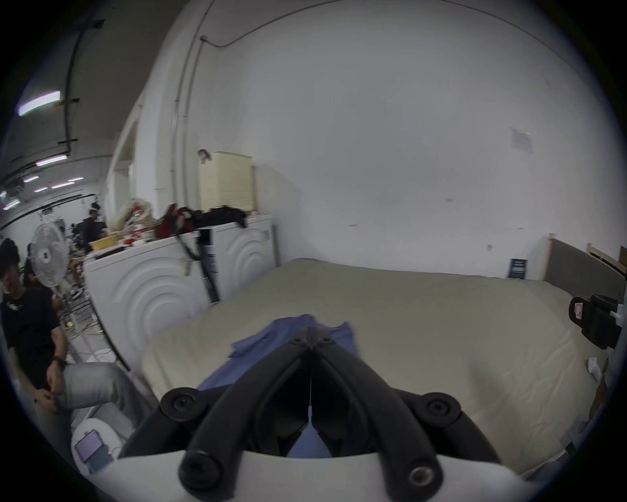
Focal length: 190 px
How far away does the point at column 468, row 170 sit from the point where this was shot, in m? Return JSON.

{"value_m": 0.816}

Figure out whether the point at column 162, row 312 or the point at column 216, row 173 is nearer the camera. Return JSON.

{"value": "point at column 162, row 312"}

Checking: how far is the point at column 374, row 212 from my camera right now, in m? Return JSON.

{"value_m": 1.149}

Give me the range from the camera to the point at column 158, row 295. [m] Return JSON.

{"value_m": 0.582}

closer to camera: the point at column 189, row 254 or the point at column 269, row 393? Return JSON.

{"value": "point at column 269, row 393"}

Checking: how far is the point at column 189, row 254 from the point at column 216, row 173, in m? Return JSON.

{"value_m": 0.631}

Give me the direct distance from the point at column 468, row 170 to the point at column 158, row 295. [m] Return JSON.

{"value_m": 1.770}

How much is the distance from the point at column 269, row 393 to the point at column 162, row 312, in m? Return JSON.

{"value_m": 0.854}

